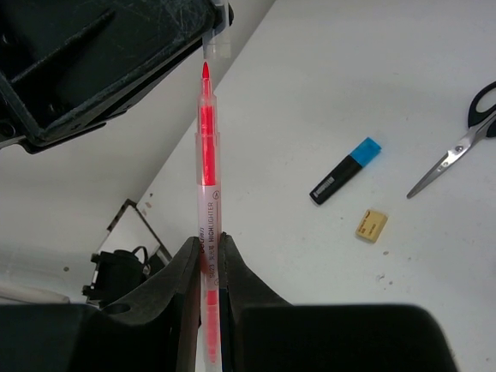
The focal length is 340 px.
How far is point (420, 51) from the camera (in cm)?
44.5
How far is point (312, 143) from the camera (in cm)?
50.5
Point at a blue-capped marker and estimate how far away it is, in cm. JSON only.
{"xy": [345, 170], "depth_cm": 43.0}
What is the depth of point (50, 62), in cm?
12.8
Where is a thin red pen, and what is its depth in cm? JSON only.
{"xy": [207, 154], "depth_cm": 12.1}
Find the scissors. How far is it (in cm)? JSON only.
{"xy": [455, 151], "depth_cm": 36.0}
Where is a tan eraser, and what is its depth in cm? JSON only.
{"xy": [372, 225], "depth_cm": 37.9}
